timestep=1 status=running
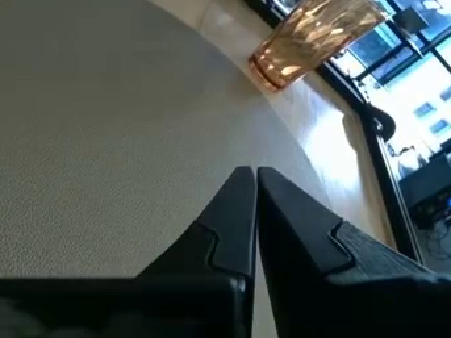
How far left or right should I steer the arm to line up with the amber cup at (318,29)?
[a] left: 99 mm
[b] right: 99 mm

b

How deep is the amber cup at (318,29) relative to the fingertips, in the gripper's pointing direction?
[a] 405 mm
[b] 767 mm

a

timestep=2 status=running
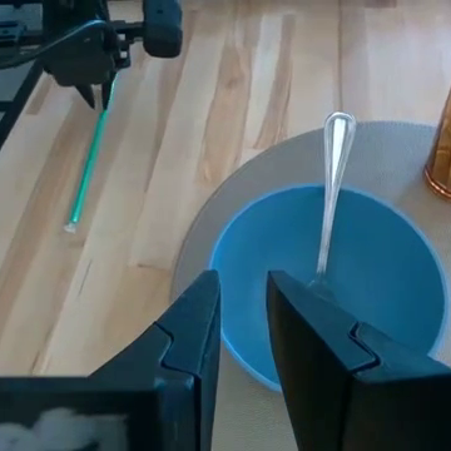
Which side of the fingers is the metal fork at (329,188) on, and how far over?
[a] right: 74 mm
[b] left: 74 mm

a

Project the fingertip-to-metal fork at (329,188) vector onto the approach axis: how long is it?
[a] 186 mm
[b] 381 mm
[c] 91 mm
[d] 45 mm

a

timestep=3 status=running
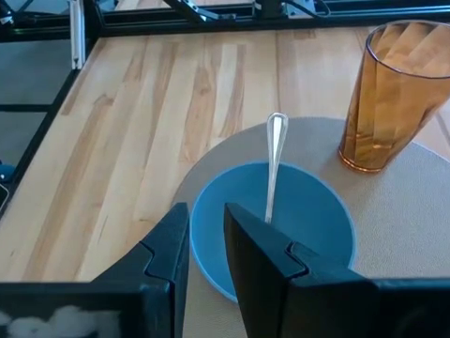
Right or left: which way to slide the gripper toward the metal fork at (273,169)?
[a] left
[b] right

b

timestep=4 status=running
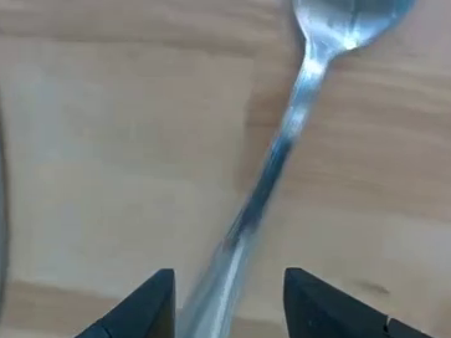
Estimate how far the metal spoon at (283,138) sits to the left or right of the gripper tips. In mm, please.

right: 16 mm

